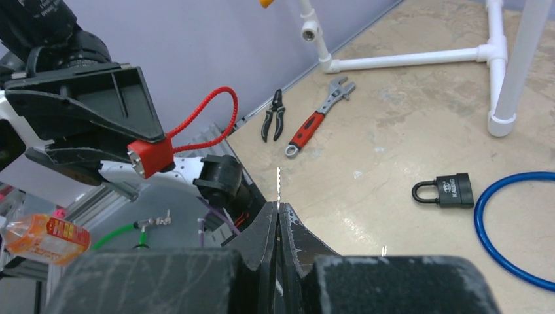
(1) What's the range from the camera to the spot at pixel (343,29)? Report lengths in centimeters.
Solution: 83.9 centimeters
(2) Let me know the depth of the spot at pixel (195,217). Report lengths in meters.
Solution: 0.659 meters
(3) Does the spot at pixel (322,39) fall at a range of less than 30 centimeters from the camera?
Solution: No
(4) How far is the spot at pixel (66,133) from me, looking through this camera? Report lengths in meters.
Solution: 0.268 meters
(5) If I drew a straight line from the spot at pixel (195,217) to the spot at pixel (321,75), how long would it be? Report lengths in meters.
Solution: 0.486 meters
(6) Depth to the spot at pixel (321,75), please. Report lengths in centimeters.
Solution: 76.4 centimeters
